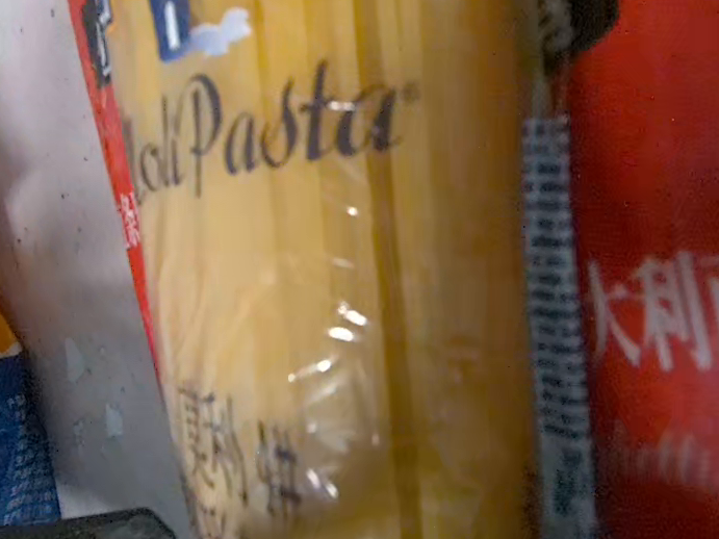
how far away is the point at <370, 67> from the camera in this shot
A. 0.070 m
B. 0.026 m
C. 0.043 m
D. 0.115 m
A
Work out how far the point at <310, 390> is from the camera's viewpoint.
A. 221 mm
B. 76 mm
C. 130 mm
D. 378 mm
B
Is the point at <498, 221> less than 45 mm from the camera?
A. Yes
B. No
B
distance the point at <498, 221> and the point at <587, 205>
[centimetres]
1.2 cm
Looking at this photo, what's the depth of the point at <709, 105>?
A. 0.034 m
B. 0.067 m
B
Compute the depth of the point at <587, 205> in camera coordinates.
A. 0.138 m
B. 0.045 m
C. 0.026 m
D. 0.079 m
D
